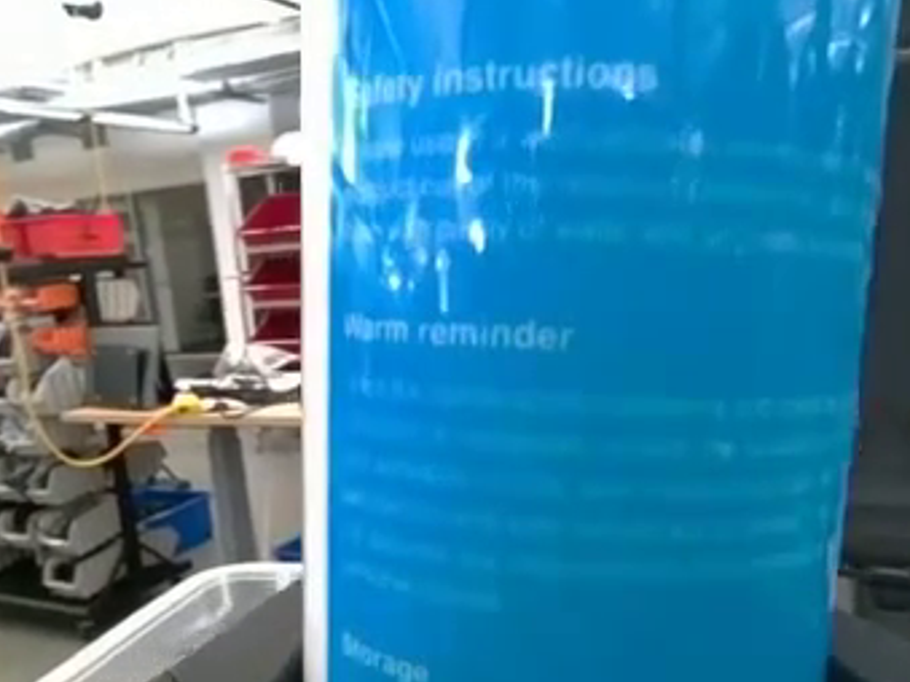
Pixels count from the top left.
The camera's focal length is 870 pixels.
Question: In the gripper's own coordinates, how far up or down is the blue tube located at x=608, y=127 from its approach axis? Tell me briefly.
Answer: Go 5.6 cm up.

